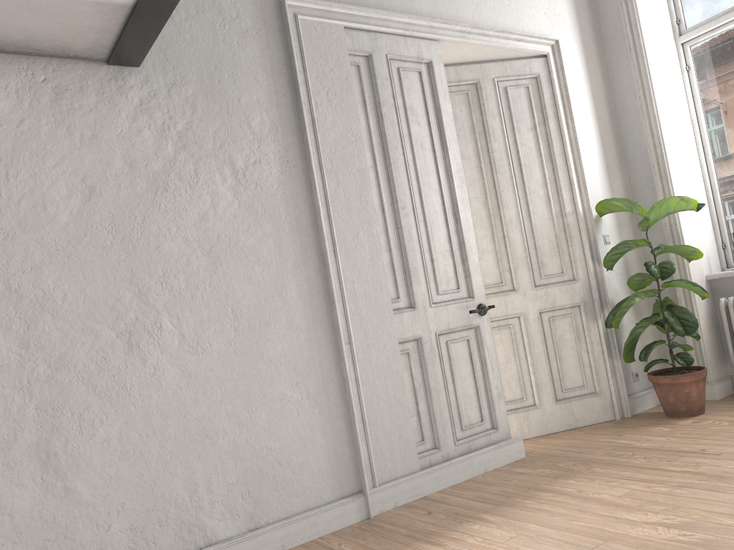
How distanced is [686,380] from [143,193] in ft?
12.1

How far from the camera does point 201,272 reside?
3.12 m

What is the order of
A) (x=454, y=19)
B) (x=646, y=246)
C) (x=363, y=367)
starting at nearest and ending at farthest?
(x=363, y=367) → (x=454, y=19) → (x=646, y=246)

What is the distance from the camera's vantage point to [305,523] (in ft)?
10.5

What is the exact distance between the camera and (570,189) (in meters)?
4.82

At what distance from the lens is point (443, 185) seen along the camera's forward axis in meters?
4.14

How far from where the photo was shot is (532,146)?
190 inches

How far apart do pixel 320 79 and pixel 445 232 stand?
1230 mm

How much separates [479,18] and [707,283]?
8.86 ft

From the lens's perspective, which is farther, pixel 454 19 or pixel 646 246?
pixel 646 246

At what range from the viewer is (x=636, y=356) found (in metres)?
4.96

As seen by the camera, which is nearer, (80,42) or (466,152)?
(80,42)

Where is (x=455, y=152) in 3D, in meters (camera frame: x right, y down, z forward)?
(0.59, -0.85, 4.22)

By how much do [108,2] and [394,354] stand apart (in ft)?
7.43

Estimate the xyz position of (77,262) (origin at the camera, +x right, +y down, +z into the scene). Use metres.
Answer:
(-1.29, -0.08, 2.82)

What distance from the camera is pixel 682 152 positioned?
5.06m

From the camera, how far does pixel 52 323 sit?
273 centimetres

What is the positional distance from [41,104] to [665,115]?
4401 millimetres

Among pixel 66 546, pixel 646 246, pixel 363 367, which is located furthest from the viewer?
pixel 646 246

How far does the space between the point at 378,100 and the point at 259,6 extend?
0.88 metres

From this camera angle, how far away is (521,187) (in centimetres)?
477

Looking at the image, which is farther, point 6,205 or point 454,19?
point 454,19

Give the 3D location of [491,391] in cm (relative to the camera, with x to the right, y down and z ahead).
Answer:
(80, 71, 409)
